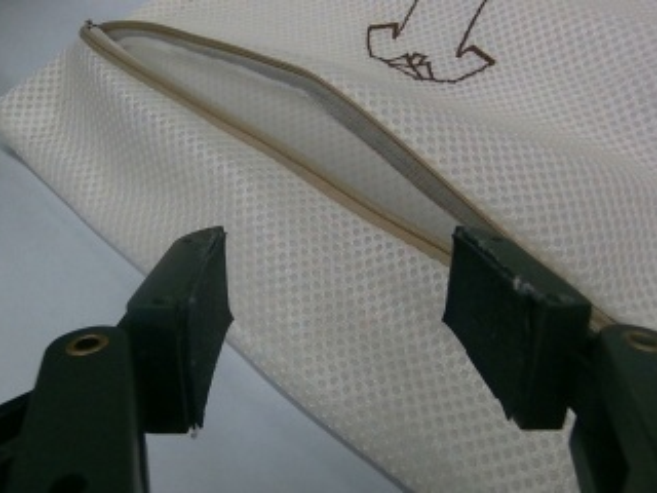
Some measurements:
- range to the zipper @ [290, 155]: 6.8 inches
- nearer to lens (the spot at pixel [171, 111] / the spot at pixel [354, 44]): the spot at pixel [171, 111]
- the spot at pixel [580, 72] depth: 7.6 inches
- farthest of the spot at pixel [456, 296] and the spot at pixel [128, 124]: the spot at pixel [128, 124]
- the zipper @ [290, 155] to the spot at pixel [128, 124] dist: 2.8 inches
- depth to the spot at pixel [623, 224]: 6.0 inches
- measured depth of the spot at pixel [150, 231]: 6.8 inches
